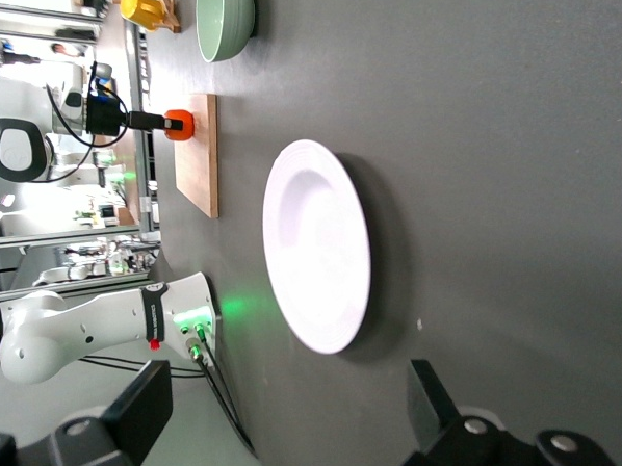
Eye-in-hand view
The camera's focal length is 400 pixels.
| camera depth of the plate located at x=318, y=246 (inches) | 17.8 |
